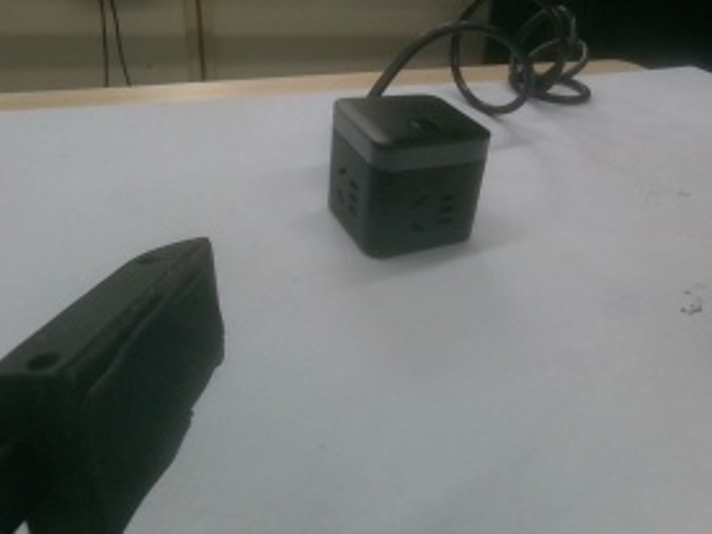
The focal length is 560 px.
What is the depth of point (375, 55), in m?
1.70
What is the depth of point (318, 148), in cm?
34.9
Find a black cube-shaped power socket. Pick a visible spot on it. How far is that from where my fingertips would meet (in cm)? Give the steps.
Where the fingertips would meet: pixel (466, 261), depth ≈ 11.4 cm
Black cube-shaped power socket: pixel (408, 143), depth ≈ 23.5 cm
Forward = object depth - fingertip depth = 23.5 - 11.4 = 12.1 cm
Right of the fingertips ≈ -1.4 cm
Down from the fingertips ≈ -4.2 cm
Straight-line distance = √(forward² + right² + down²) = √(12.1² + (-1.4)² + (-4.2)²) = 12.9 cm
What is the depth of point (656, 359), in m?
0.22
